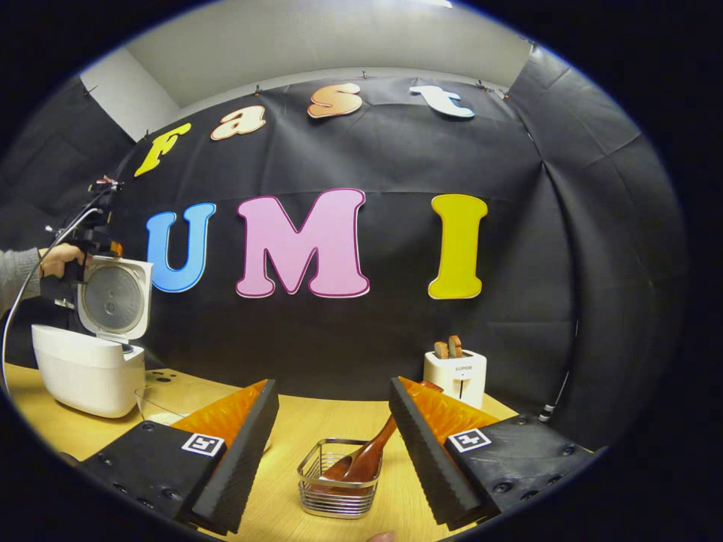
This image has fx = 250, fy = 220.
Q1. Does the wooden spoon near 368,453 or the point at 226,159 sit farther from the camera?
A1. The point at 226,159 is more distant.

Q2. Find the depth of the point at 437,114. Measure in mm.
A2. Maybe 671 millimeters.

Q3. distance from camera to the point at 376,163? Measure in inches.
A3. 25.2 inches.

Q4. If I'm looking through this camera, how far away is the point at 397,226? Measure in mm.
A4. Approximately 606 millimeters.

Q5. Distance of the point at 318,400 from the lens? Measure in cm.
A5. 58.9 centimeters, roughly.

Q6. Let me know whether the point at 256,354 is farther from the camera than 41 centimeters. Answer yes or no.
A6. yes

